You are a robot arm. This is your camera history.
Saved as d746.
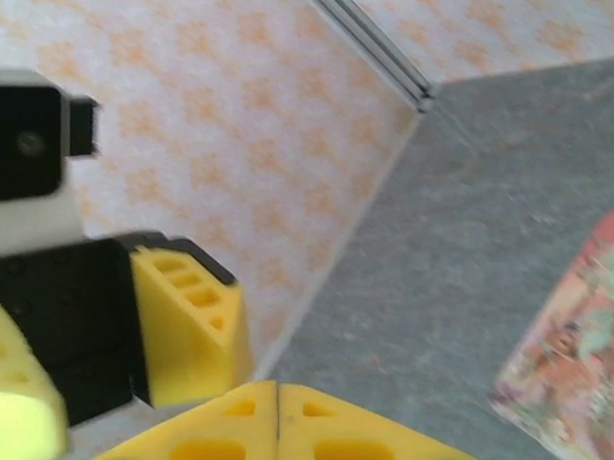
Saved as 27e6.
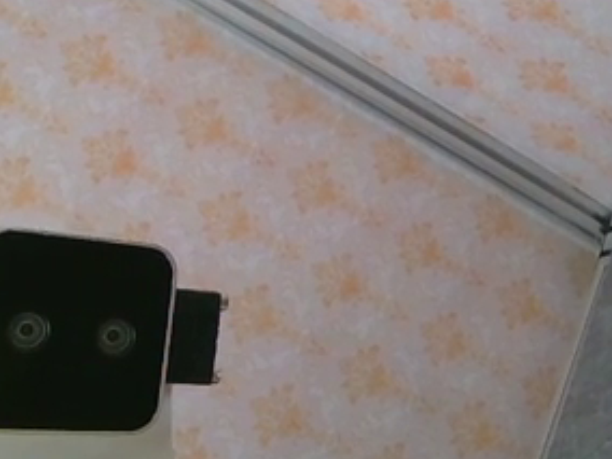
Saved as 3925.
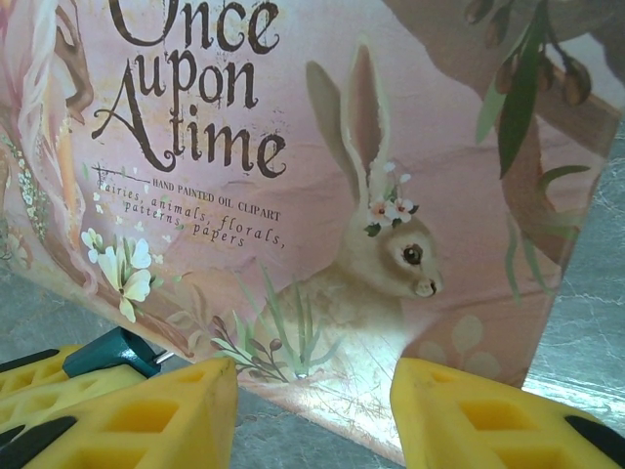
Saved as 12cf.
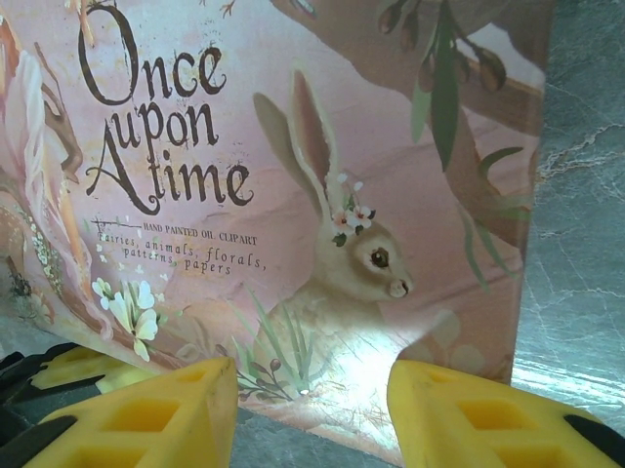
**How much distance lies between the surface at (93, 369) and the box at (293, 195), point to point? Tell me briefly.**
Estimated: 145 millimeters.

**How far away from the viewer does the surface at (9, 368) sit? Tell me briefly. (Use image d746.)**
Roughly 119 millimeters from the viewpoint.

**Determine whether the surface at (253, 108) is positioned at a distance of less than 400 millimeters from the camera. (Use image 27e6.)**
Nope

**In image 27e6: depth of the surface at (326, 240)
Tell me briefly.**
825 millimeters or so.

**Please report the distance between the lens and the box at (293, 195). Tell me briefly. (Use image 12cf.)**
Its depth is about 88 millimeters.

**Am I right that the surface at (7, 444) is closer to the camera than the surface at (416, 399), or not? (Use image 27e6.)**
Yep

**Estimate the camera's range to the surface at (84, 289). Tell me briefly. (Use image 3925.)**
Looks like 145 millimeters.

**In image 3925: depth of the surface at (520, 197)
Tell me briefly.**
The camera is 70 millimeters from the surface at (520, 197).

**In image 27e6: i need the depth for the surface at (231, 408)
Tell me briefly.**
The camera is 763 millimeters from the surface at (231, 408).

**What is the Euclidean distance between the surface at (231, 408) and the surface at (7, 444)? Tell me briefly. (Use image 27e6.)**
Around 604 millimeters.

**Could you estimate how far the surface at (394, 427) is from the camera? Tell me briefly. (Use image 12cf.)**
The surface at (394, 427) sits about 96 millimeters away.

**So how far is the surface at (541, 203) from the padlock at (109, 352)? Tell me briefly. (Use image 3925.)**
roughly 148 millimeters

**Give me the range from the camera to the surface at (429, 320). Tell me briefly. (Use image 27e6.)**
Approximately 839 millimeters.

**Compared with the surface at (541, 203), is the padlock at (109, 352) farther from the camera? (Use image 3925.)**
Yep

